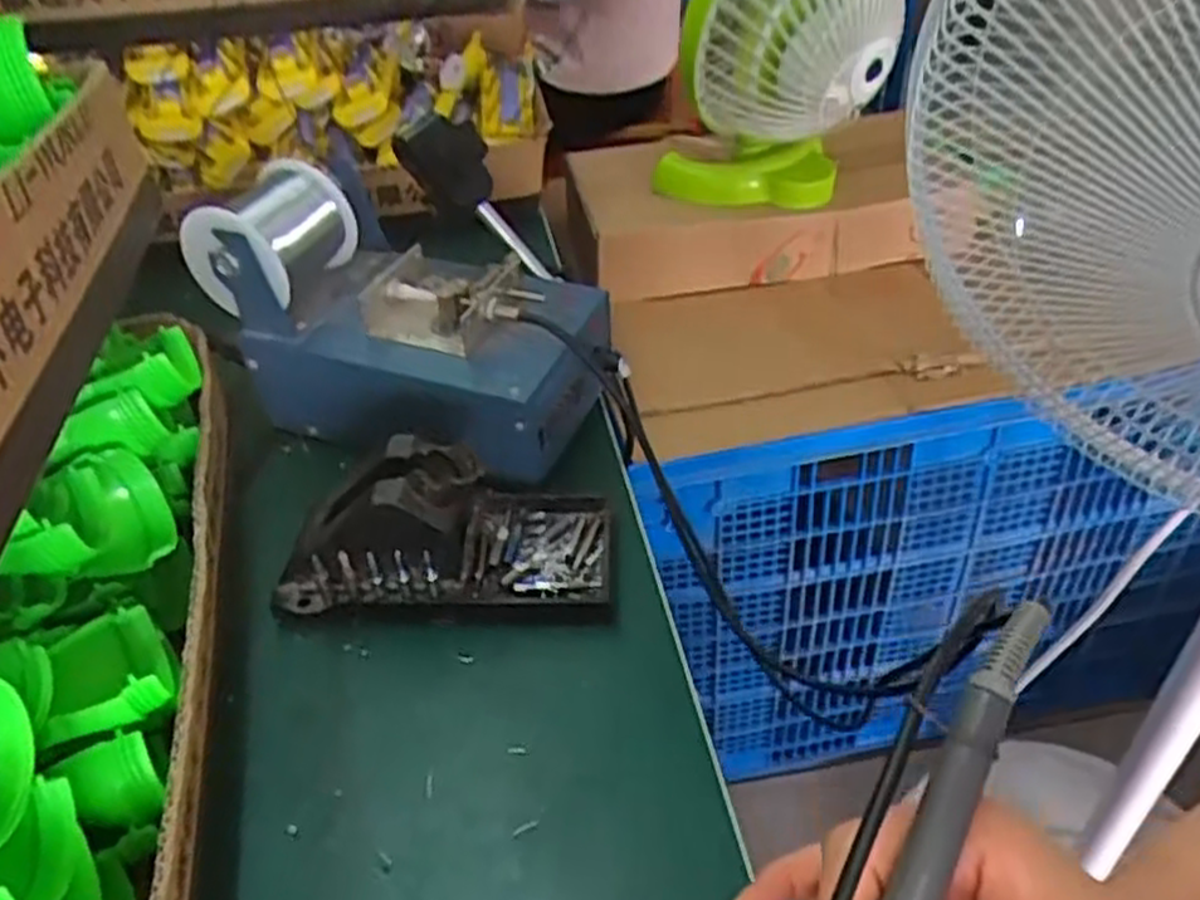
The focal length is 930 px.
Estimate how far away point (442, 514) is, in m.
0.417
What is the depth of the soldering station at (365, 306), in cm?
52.6
